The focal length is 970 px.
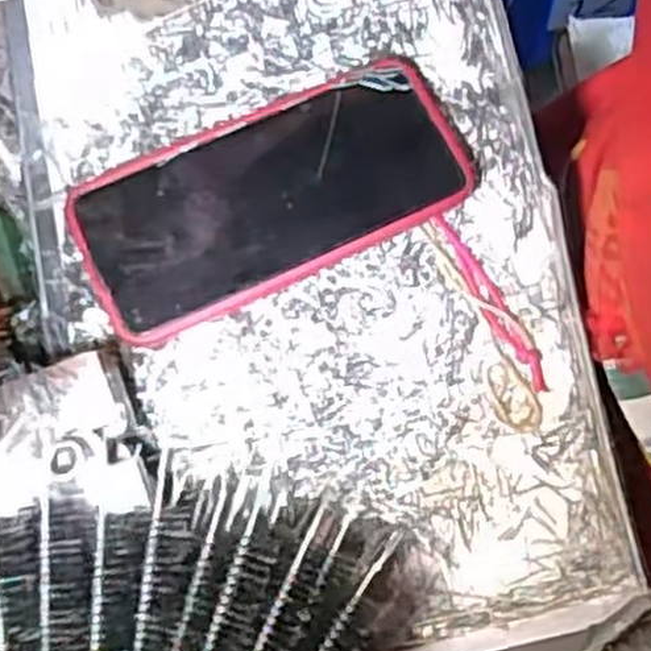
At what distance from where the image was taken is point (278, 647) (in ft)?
1.005

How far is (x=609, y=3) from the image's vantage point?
1032mm

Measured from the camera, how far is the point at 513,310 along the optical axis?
0.420 meters

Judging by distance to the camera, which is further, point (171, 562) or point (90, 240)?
point (90, 240)

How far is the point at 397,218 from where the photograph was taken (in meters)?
0.408

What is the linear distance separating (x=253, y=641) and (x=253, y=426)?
0.116 meters

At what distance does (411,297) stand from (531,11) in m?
0.754

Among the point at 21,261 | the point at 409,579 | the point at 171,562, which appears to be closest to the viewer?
the point at 171,562

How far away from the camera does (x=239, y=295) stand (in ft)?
1.326

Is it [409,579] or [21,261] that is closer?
[409,579]

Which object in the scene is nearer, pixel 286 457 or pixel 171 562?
pixel 171 562

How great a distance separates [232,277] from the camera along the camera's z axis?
406mm

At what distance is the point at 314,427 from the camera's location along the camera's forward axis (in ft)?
1.347

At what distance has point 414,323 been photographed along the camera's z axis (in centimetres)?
42.1

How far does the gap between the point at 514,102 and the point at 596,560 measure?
20.5 centimetres

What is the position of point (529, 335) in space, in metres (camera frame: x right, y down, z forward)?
(0.089, 0.004, 0.415)

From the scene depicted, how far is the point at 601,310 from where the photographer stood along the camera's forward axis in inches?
15.36

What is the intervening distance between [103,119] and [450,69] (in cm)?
15.9

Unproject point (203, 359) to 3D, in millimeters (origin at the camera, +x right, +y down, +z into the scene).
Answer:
(-48, 13, 409)

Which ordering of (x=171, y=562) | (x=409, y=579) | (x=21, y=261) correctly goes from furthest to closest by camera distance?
(x=21, y=261) > (x=409, y=579) > (x=171, y=562)

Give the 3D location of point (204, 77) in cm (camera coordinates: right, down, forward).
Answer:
(-5.4, -11.3, 44.6)

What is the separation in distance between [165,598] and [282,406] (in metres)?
0.113

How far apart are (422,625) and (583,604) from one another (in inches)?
2.60
